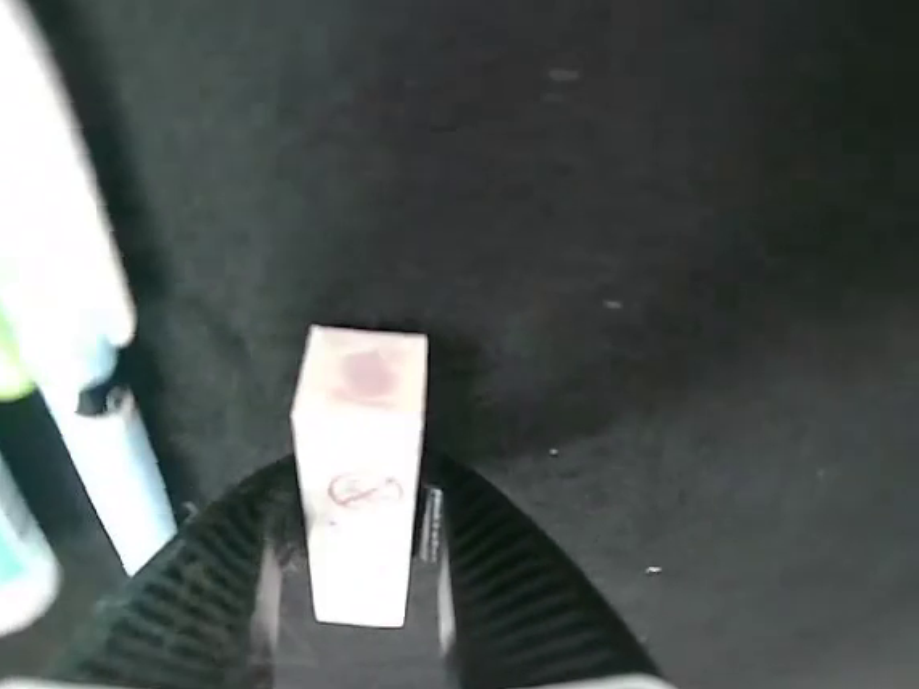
Quick check: width of the small white eraser near (359,474)? ~1.8cm
If you measured straight from the small white eraser near (359,474) to the blue pen near (28,209) with a ruler, what would you get? ~5.5cm
Estimate depth: the small white eraser near (359,474). ~10.8cm
